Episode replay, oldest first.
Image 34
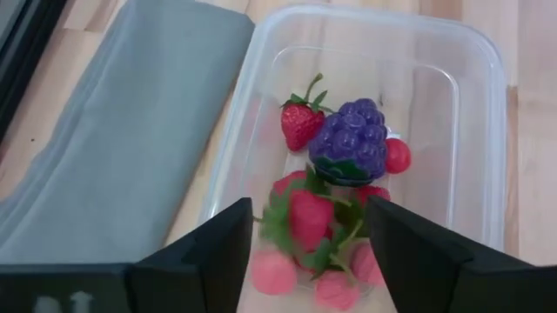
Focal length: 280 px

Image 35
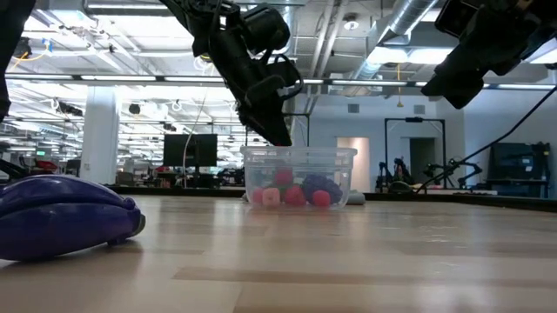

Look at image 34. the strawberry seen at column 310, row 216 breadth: 0.02 m
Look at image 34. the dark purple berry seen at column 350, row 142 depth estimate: 0.16 m
